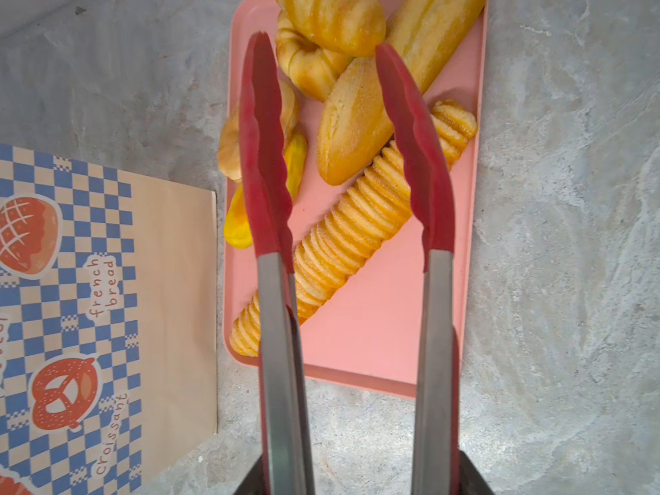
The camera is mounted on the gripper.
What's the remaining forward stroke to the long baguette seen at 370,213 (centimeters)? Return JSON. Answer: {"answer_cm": 23.7}
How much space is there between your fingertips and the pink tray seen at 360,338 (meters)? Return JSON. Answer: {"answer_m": 0.260}
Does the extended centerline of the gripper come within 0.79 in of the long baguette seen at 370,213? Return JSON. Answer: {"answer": true}
